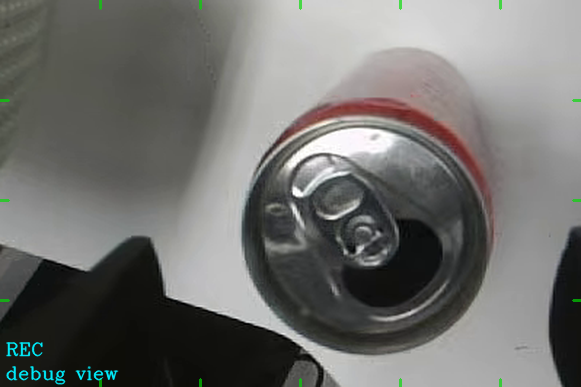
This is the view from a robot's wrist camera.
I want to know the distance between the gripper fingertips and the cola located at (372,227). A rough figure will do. Looks like 31 mm.
